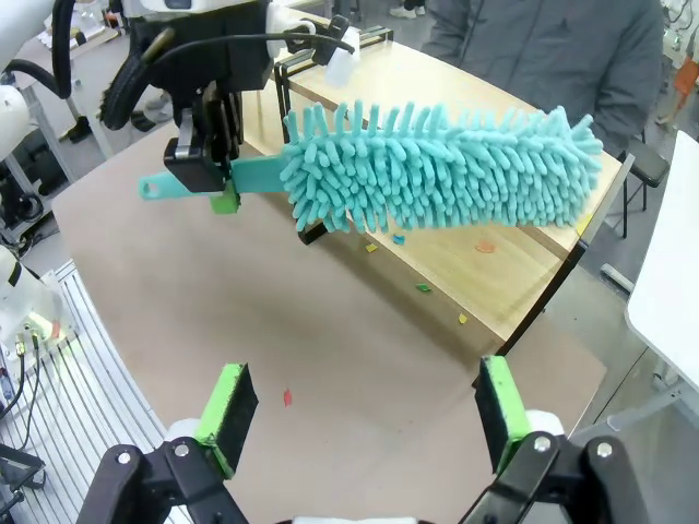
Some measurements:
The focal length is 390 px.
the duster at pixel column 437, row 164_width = 10 cm
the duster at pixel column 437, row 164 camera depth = 29 cm
